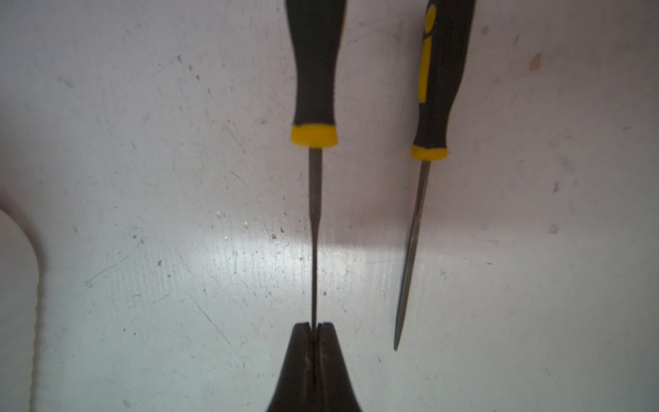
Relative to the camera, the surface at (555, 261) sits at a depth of 12.5 centimeters.
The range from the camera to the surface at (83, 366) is 17.5 centimeters.
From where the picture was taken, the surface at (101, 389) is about 18.0 centimeters away.
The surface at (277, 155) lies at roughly 12.2 centimeters from the camera.
